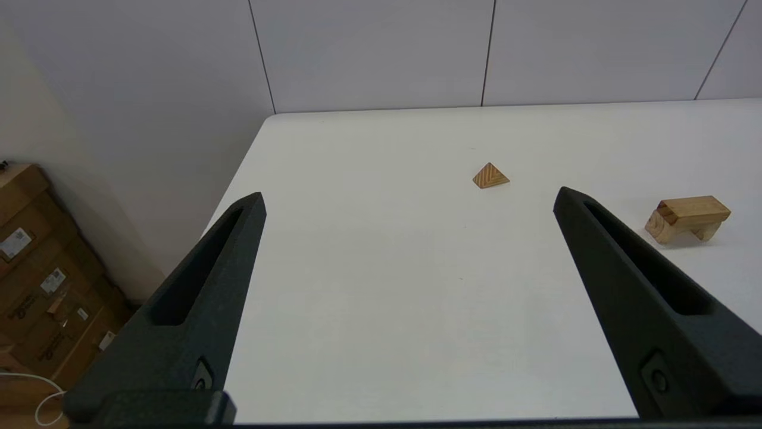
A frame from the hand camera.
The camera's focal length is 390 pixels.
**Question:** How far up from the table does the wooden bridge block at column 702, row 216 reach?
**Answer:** 45 millimeters.

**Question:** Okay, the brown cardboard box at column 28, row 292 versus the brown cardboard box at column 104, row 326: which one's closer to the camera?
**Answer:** The brown cardboard box at column 28, row 292.

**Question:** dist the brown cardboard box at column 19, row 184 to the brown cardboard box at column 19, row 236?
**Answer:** 117 millimeters.

